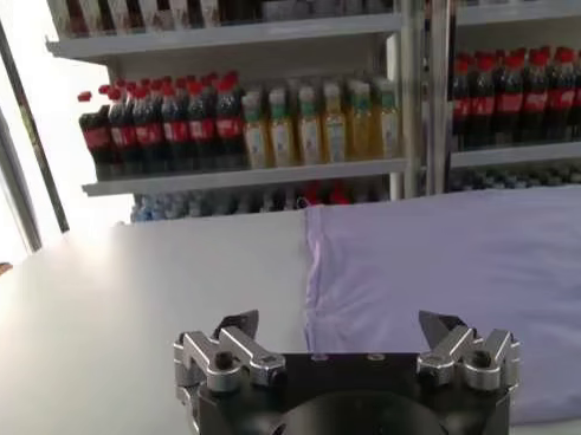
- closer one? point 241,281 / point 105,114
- point 241,281
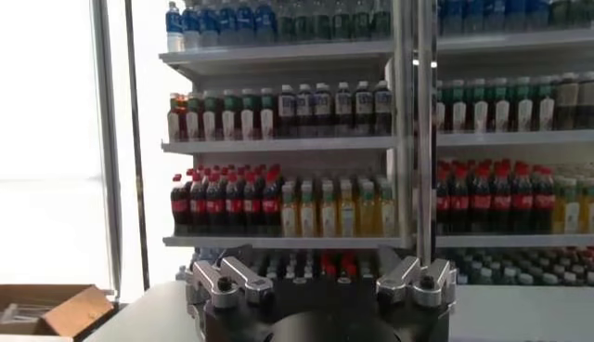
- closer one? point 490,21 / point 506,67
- point 490,21
